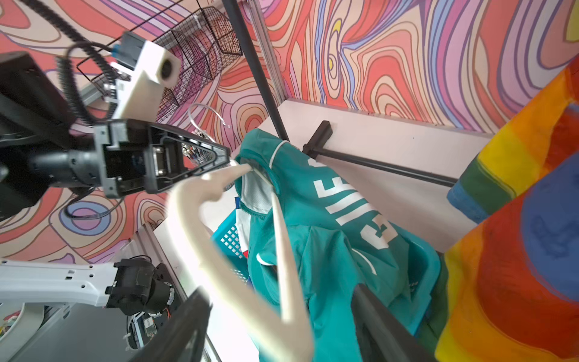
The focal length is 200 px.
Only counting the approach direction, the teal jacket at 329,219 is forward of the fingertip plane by 17.9 centimetres.
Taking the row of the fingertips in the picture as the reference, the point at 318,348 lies below it.
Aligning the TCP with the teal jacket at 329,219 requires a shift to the right.
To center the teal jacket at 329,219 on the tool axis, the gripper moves 7.0 centimetres right and 9.2 centimetres down.
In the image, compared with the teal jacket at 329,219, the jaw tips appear lower.
